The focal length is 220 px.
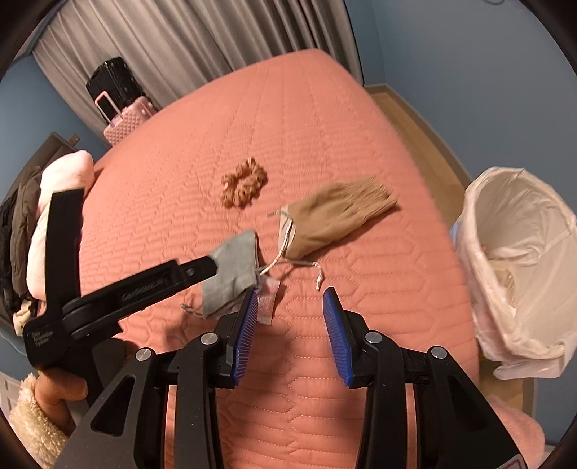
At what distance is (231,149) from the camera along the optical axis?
1.274ft

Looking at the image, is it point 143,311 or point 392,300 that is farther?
point 143,311

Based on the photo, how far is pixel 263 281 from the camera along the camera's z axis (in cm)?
22.0

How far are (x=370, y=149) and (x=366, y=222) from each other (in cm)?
12.7

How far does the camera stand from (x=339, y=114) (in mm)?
348

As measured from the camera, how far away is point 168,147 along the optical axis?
53.7cm

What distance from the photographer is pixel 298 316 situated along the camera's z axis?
0.639 feet

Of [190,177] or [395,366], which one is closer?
[395,366]

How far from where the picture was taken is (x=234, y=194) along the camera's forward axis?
305mm

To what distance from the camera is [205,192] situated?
0.343 meters

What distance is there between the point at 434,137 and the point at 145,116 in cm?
189.4

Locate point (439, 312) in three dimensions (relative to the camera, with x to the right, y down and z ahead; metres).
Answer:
(0.134, 0.063, 0.158)

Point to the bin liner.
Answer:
(522, 252)

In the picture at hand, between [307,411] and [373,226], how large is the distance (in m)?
0.187

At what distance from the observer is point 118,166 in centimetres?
71.4

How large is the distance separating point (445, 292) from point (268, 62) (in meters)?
1.127

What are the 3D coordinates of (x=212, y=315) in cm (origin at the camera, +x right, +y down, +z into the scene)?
(-7.5, 7.3, 20.3)
